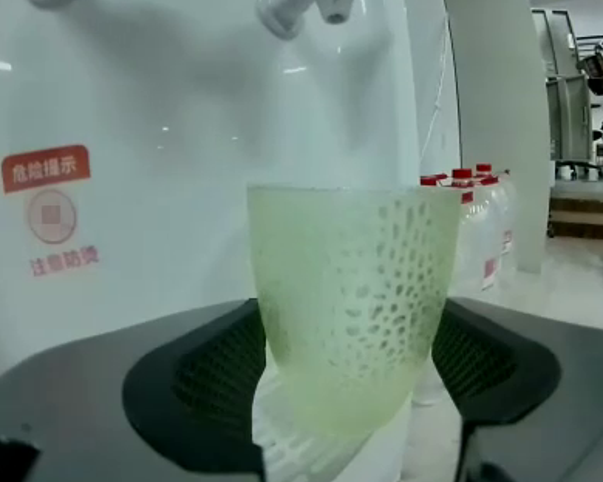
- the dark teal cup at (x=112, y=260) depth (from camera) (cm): No dark teal cup in this image.
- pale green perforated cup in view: Yes.
